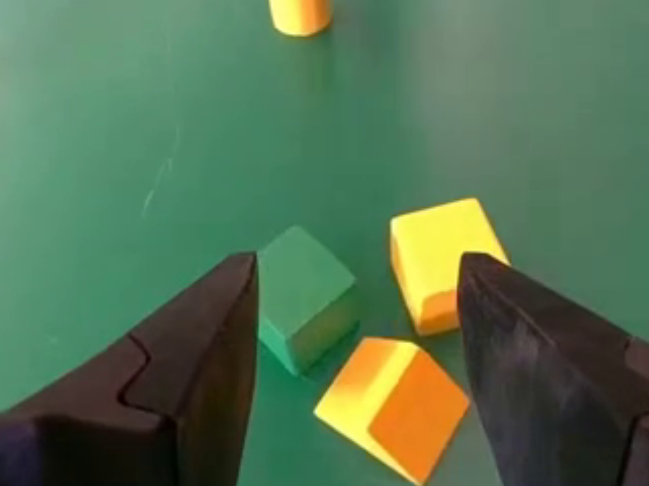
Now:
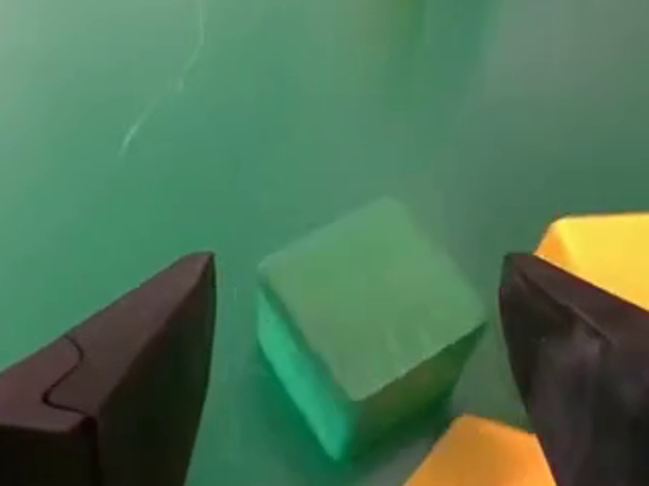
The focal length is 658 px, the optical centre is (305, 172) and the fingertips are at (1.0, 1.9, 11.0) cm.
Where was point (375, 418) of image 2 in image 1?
[310, 348]
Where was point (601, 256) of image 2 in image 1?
[417, 238]
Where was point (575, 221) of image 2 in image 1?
[402, 218]
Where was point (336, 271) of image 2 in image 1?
[272, 272]
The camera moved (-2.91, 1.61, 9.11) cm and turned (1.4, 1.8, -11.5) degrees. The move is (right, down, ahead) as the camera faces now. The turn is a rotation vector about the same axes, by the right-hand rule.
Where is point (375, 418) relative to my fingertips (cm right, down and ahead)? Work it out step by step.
In image 1: (310, 348)
Lens distortion: small
Without the rotation = (310, 348) rotated by (-1.4, -1.8, 11.5) degrees = (252, 361)
Shift in x = 252 - 375 = -123 px
Pixels from centre = 252 - 305 = -53 px
Depth = (focal length * move right - pixels from centre * move ahead) / shift = (658 * (-2.91) - (-53) * 9.11) / (-123) = (-1914.78 - (-482.83)) / (-123) = -1431.95 / (-123) = 11.6 cm
Right of the camera = (x - centre x) * depth / focal length = (375 - 305) * 11.6 / 658 = 1.2 cm
Down from the camera = (y - centre y) * depth / focal length = (418 - 172) * 11.6 / 658 = 4.3 cm
From the fingertips = (right, down, depth) - fingertips = (1.2, 4.3, 11.6) - (1.0, 1.9, 11.0) = (0.2, 2.4, 0.6) cm
Would the fingertips close on that exact spot? no
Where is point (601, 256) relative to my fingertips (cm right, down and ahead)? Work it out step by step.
In image 1: (417, 238)
Lens distortion: small
Without the rotation = (417, 238) rotated by (-1.4, -1.8, 11.5) degrees = (379, 273)
Shift in x = 379 - 601 = -222 px
Pixels from centre = 379 - 305 = 74 px
Depth = (focal length * move right - pixels from centre * move ahead) / shift = (658 * (-2.91) - 74 * 9.11) / (-222) = (-1914.78 - 674.14) / (-222) = -2588.92 / (-222) = 11.7 cm
Right of the camera = (x - centre x) * depth / focal length = (601 - 305) * 11.7 / 658 = 5.3 cm
Down from the camera = (y - centre y) * depth / focal length = (256 - 172) * 11.7 / 658 = 1.5 cm
From the fingertips = (right, down, depth) - fingertips = (5.3, 1.5, 11.7) - (1.0, 1.9, 11.0) = (4.3, -0.4, 0.7) cm
Would the fingertips close on that exact spot? maybe
